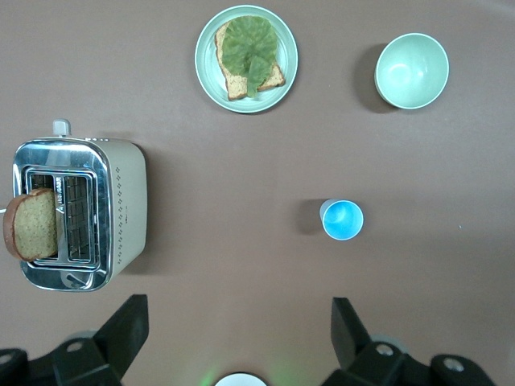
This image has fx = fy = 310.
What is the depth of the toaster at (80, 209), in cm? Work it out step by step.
True size ≈ 25.2 cm
Edges: (80, 139), (80, 291)
Size in the image = 291 - 139 = 152 px
Distance from the camera = focal length × true size / size in the image = 310 × 25.2 / 152 = 51.4 cm
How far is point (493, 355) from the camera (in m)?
0.72
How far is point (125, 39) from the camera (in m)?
0.62
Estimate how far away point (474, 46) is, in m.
0.62
